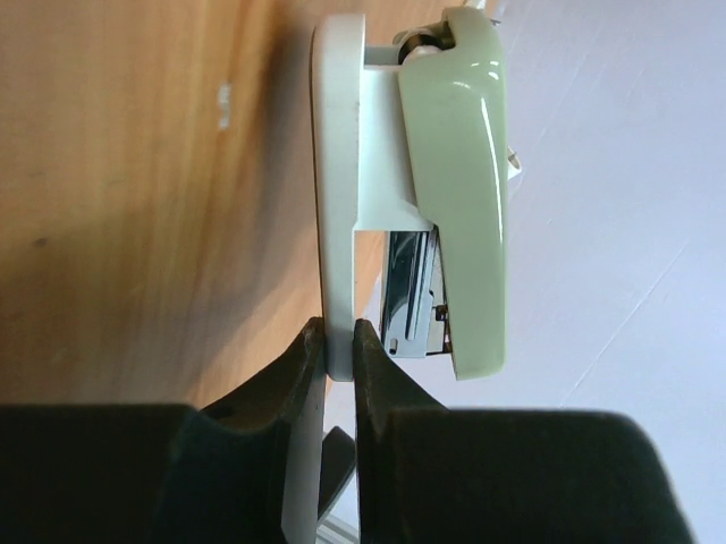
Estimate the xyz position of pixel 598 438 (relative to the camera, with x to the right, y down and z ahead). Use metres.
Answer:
(0.018, 0.012, 0.032)

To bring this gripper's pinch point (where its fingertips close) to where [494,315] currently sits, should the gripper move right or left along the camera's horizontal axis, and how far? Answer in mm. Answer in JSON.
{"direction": "right", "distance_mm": 43}

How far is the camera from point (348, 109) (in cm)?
8.9

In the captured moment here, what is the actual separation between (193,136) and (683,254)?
440 millimetres

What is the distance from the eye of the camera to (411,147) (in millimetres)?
93

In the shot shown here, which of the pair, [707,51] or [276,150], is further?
[707,51]

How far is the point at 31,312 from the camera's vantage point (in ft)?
0.209

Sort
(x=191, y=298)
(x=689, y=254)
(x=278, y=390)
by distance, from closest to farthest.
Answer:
(x=278, y=390) < (x=191, y=298) < (x=689, y=254)

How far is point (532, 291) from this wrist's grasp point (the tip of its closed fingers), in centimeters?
34.3

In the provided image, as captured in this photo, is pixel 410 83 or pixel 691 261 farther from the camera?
pixel 691 261

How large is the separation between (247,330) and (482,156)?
10.6cm

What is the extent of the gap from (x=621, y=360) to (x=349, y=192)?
17.44 inches

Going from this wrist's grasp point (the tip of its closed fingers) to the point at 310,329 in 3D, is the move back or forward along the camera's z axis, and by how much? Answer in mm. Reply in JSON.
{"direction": "back", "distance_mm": 20}

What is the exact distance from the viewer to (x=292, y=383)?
0.290ft

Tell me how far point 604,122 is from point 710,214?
0.119 metres

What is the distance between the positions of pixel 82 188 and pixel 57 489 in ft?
0.150

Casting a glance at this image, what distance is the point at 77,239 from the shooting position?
0.066m

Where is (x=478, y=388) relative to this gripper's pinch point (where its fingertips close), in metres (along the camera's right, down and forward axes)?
(0.141, 0.116, 0.353)

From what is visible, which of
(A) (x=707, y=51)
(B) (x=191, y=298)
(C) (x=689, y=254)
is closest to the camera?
(B) (x=191, y=298)

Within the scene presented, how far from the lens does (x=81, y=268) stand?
0.227 feet

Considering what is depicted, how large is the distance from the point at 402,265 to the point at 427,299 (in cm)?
1.4

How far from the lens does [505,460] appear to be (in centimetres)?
3.1

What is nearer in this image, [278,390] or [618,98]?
[278,390]

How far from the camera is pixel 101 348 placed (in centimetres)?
8.3

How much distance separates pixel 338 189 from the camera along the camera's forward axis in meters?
0.100

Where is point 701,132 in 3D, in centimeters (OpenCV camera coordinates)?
(27.4, -11.0, 35.0)

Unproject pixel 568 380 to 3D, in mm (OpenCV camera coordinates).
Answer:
(221, 118, 463)
